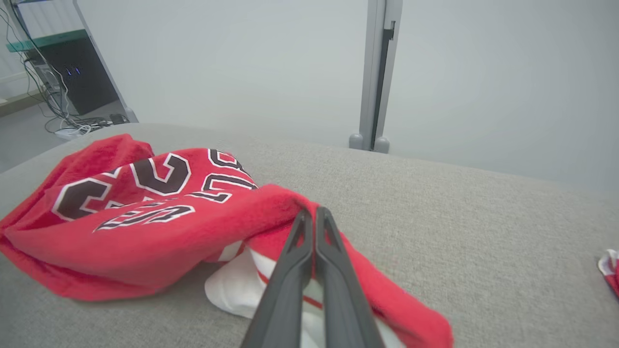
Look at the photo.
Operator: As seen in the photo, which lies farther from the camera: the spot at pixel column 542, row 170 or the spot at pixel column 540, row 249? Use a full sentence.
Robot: Of the spot at pixel column 542, row 170 and the spot at pixel column 540, row 249, the more distant from the viewpoint is the spot at pixel column 542, row 170.
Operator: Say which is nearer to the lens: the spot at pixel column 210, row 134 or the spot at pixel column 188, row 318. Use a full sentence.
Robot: In the comparison between the spot at pixel column 210, row 134 and the spot at pixel column 188, row 318, the closer to the camera is the spot at pixel column 188, row 318.
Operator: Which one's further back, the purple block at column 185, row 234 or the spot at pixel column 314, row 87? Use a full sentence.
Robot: I don't see a purple block.
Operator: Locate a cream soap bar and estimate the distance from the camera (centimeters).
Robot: I can't spot any cream soap bar.
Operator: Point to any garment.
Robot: column 144, row 231
